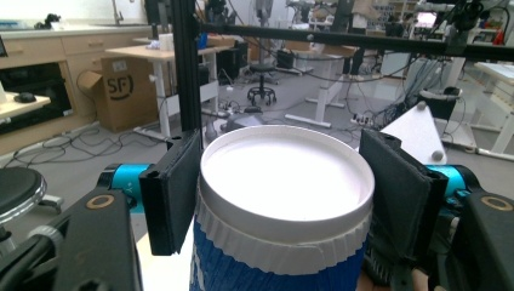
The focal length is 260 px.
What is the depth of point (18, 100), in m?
1.230
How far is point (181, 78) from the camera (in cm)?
126.9
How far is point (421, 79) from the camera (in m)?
2.574
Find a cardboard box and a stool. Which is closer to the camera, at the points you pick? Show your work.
Cardboard box: at (120, 87), depth ~ 230.8 cm
Stool: at (261, 91), depth ~ 319.9 cm
Comparison: 230.8 < 319.9
Closer: cardboard box
